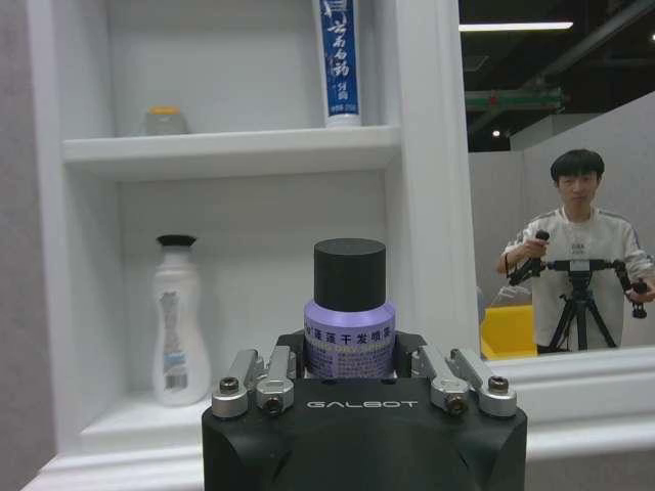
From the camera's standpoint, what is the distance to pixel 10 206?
40.1 cm

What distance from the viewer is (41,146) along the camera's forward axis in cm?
30.2

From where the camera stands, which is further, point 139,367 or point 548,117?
point 548,117

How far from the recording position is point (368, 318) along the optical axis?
17.8 cm

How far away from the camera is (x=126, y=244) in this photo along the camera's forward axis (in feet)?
1.304

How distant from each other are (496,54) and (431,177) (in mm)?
5704

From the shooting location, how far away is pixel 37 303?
402mm

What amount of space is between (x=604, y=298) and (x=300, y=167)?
1852mm

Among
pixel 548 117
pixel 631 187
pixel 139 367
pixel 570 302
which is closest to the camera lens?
pixel 139 367

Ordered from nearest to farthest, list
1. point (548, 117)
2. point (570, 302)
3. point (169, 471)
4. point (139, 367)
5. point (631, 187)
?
point (169, 471) < point (139, 367) < point (570, 302) < point (631, 187) < point (548, 117)

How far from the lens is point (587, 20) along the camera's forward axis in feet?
14.471

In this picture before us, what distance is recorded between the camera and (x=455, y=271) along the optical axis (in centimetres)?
30.2

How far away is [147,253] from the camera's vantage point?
39.9 cm

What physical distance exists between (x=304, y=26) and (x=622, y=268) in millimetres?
1826

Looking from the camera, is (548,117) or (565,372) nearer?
(565,372)

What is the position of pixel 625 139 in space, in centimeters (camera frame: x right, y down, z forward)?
(175.9, -66.0, 236.4)

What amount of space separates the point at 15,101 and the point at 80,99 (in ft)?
0.417

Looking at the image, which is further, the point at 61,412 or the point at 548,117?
the point at 548,117

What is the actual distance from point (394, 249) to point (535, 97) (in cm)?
555.5

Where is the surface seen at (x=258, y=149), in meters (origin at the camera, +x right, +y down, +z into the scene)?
(-0.055, -0.078, 0.313)

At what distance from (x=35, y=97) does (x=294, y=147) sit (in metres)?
0.198

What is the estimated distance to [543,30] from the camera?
4575 millimetres

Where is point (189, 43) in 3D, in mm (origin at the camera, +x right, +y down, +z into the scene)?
(-140, -209, 403)
